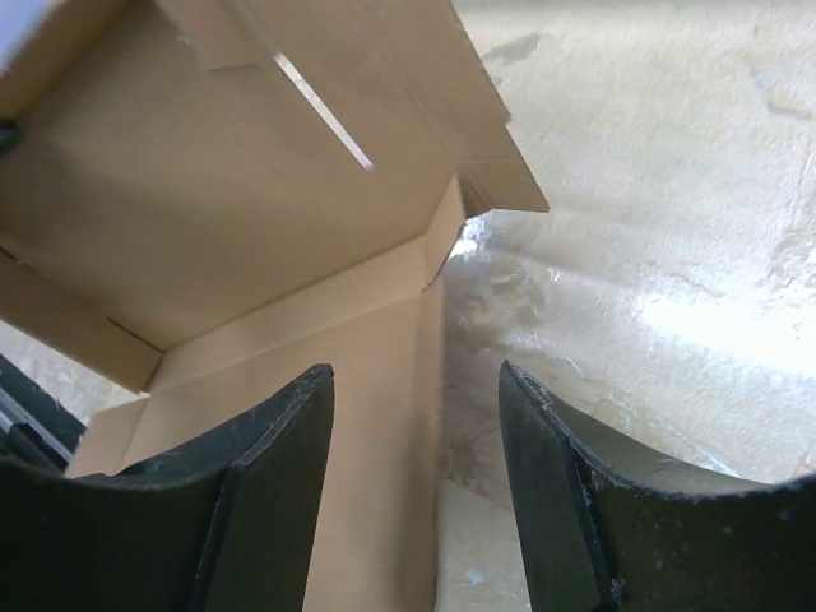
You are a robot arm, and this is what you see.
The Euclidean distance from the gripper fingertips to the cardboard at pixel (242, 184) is 11 centimetres.
